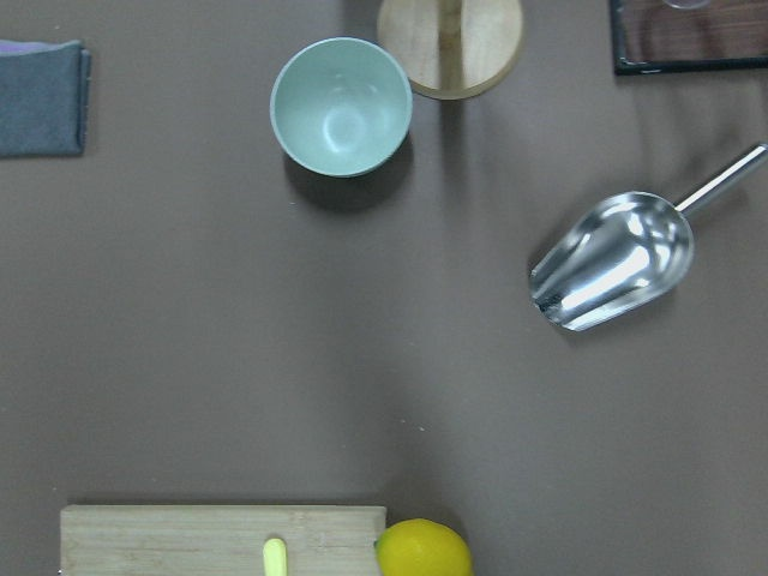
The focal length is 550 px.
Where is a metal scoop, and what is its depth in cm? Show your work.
Location: (628, 252)
Opposite edges: (635, 192), (678, 279)
Size in pixels = √((678 - 635)² + (279 - 192)²) = 97 px
Actual size ≈ 8.7 cm
Distance from the camera = focal length · actual size / size in pixels = 550 · 8.7 / 97 = 49.3 cm
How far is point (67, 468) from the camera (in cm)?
57.8
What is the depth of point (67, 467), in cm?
57.8
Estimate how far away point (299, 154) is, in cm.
53.8
